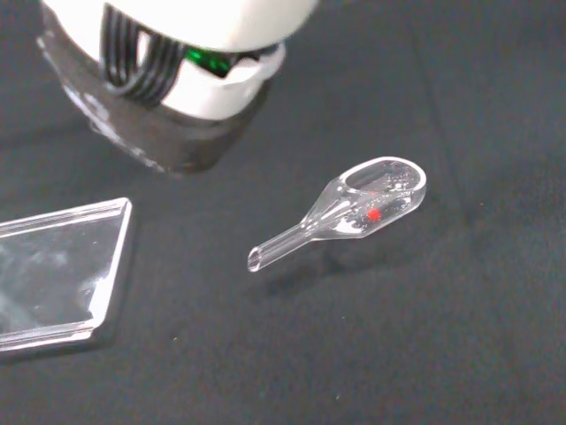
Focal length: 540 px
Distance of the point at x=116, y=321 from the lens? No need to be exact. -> It's about 30 centimeters away.
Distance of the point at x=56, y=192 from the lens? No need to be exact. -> It's about 40 centimeters away.
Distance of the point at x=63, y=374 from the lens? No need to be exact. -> It's about 29 centimeters away.
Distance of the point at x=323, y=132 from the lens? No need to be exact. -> It's about 37 centimeters away.
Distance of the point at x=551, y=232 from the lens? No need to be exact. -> It's about 27 centimeters away.
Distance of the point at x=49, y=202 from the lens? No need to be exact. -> It's about 39 centimeters away.
